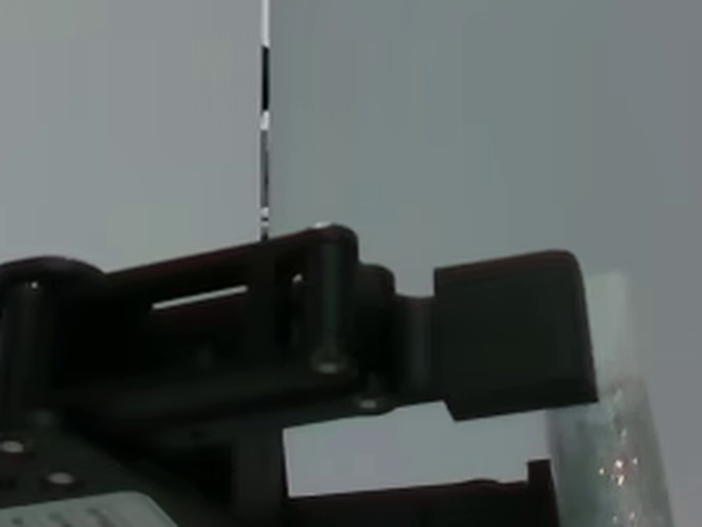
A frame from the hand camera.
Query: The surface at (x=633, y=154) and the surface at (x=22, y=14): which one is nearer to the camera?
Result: the surface at (x=633, y=154)
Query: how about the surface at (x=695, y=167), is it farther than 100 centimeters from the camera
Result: no
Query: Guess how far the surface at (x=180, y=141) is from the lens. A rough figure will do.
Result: 84 centimeters
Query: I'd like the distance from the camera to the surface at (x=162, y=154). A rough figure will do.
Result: 84 centimeters
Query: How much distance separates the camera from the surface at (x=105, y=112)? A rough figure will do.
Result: 82 centimeters
